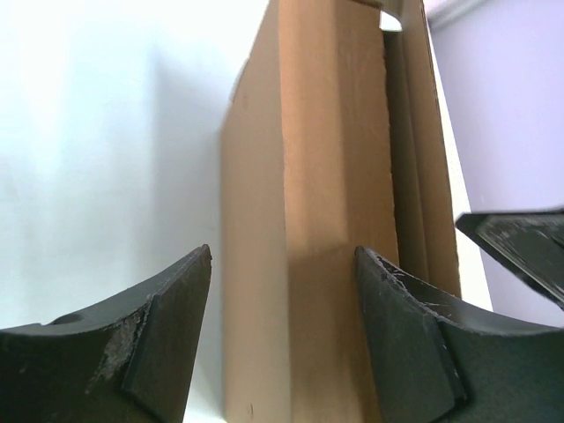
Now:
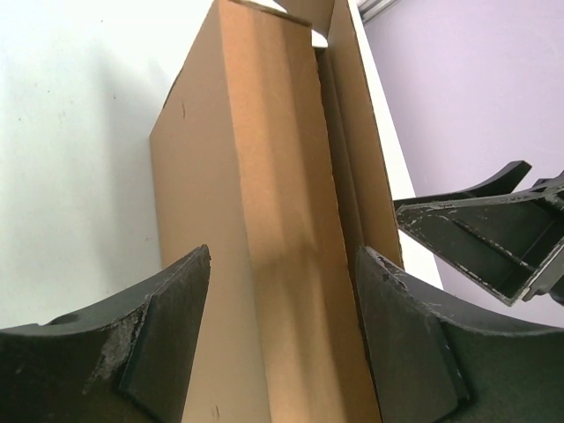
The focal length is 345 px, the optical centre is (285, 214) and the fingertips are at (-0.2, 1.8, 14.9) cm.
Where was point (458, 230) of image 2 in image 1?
[558, 249]
